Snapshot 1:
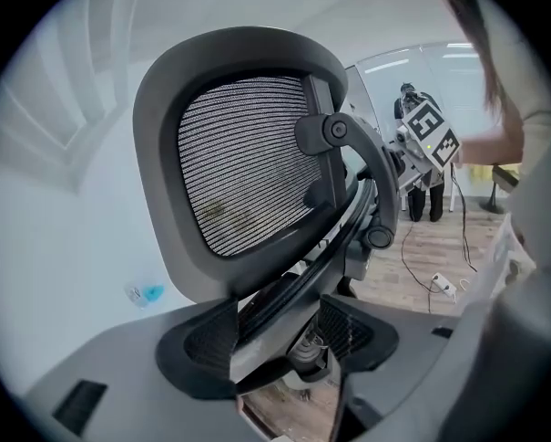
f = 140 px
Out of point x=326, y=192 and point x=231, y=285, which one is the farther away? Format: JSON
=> {"answer": "point x=326, y=192"}
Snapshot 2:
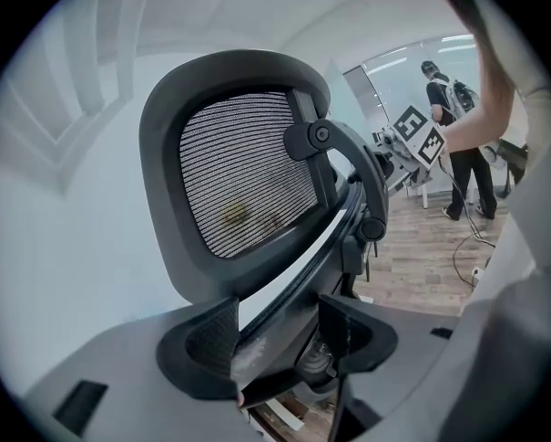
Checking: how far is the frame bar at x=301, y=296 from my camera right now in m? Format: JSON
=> {"answer_m": 0.083}
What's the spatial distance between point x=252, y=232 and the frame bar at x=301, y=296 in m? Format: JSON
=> {"answer_m": 0.058}
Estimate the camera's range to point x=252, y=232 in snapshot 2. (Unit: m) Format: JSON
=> {"answer_m": 0.103}
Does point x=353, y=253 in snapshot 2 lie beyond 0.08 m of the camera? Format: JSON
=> {"answer": true}
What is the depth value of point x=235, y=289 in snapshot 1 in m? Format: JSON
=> {"answer_m": 0.091}
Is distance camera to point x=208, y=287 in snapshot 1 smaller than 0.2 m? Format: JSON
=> {"answer": true}
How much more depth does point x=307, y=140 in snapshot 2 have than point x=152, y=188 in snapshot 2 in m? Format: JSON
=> {"answer_m": 0.034}
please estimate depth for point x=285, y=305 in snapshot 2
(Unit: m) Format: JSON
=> {"answer_m": 0.076}
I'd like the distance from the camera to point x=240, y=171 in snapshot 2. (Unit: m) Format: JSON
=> {"answer_m": 0.102}
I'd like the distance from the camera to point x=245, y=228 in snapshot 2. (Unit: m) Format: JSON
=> {"answer_m": 0.102}
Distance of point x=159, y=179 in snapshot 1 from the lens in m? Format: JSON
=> {"answer_m": 0.075}
